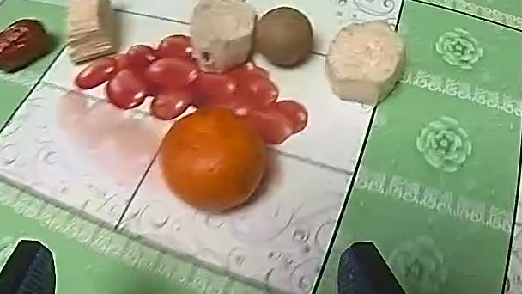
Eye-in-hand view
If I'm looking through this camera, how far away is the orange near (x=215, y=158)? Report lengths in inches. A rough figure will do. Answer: about 6 inches
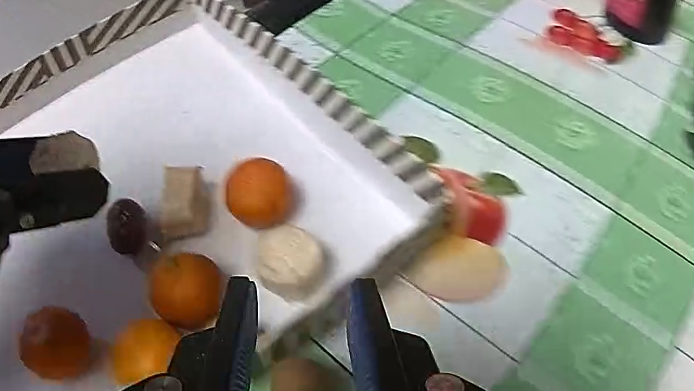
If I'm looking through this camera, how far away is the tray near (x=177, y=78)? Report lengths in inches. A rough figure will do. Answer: about 12 inches
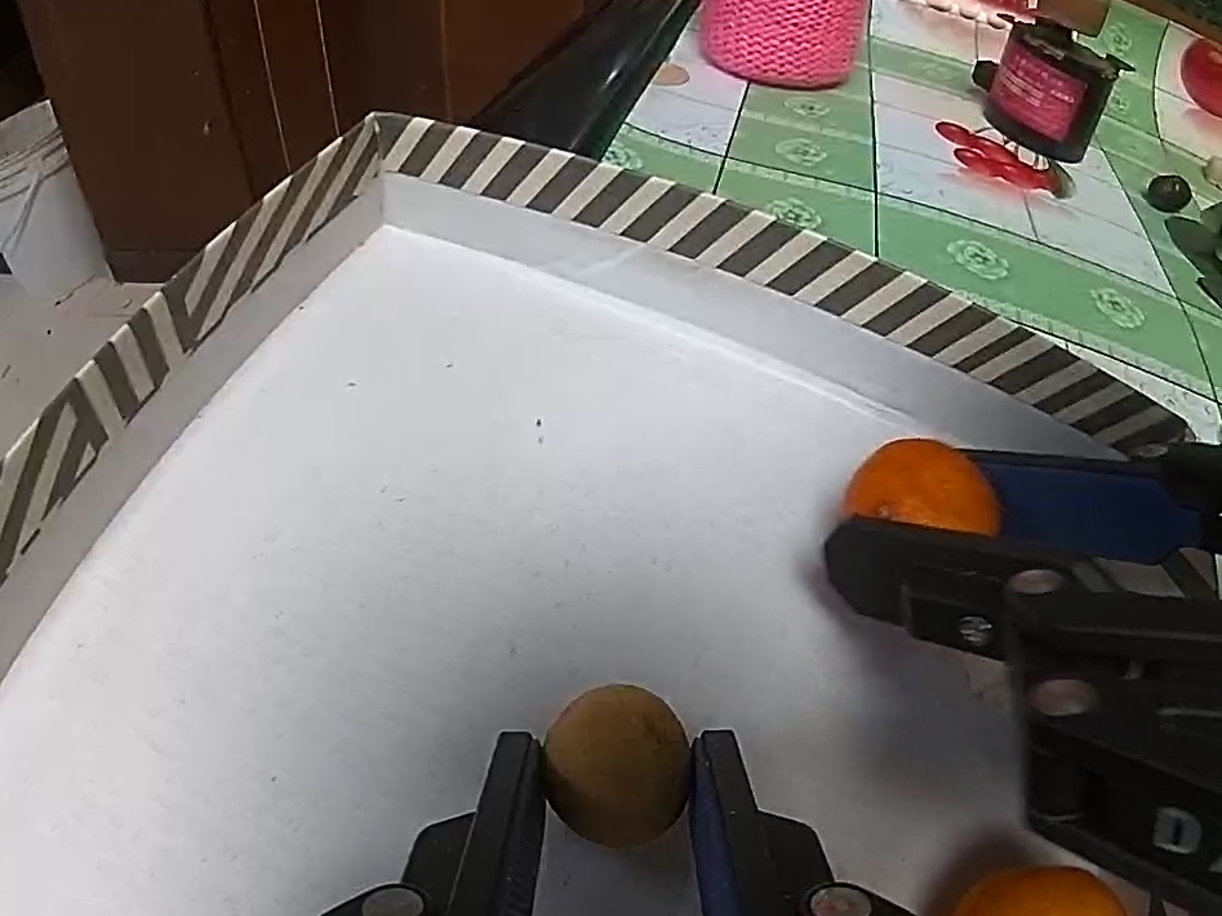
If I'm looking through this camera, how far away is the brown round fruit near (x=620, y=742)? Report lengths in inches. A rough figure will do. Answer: about 4 inches
